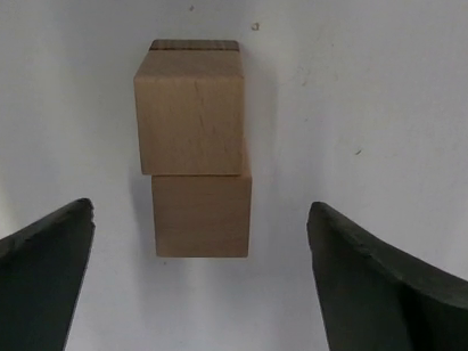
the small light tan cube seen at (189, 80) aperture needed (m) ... 0.029
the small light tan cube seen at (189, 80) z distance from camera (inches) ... 4.7
